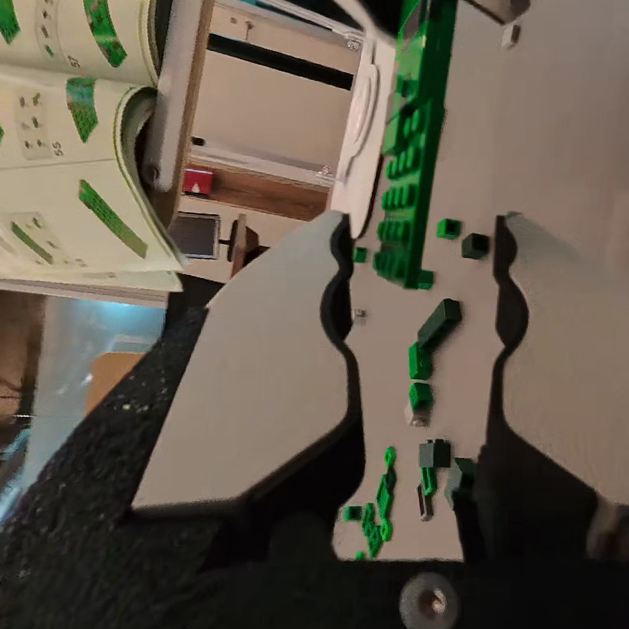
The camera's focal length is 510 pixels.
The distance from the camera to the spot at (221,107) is 364.5 centimeters.
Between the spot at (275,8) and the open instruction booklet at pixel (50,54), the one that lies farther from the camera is the spot at (275,8).
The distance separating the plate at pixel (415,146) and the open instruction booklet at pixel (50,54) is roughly 40.5 centimeters.
